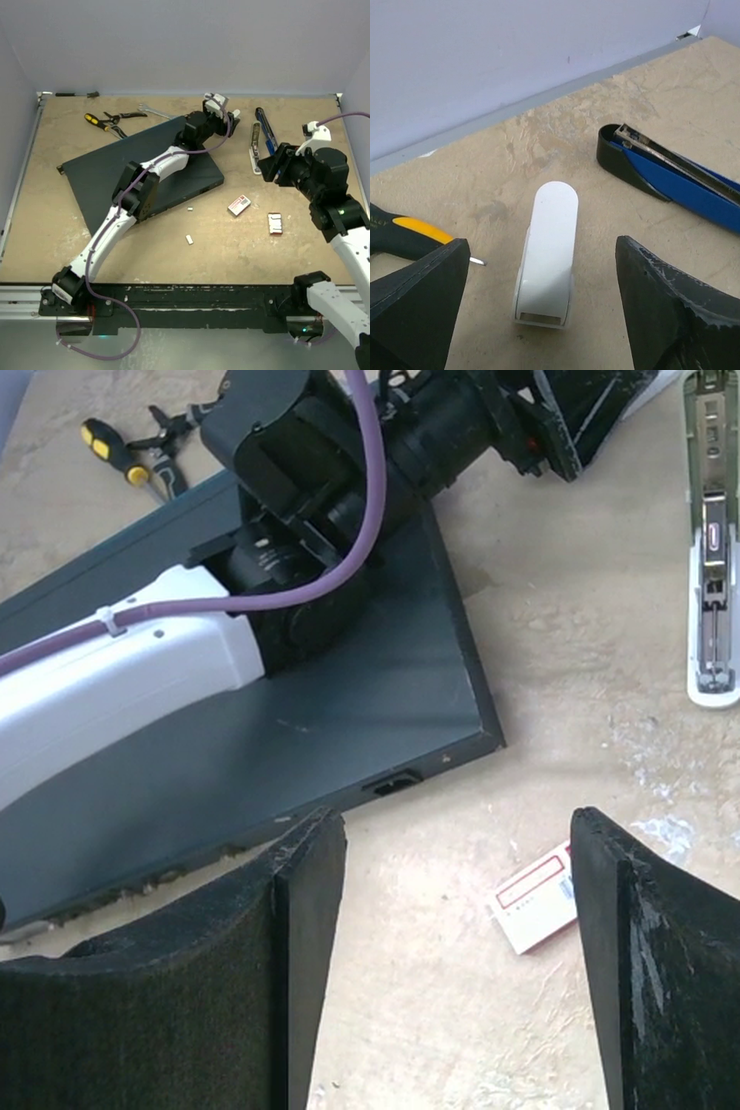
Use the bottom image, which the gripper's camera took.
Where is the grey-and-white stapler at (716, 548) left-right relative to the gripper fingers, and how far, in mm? Best guess: 137 millimeters right.
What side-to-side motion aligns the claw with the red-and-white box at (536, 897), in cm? For the red-and-white box at (536, 897): 4.1 centimeters right.
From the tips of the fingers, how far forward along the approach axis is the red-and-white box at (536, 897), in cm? 8.5 centimeters from the fingertips.
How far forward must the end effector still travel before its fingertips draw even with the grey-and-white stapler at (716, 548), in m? 0.227 meters ahead.
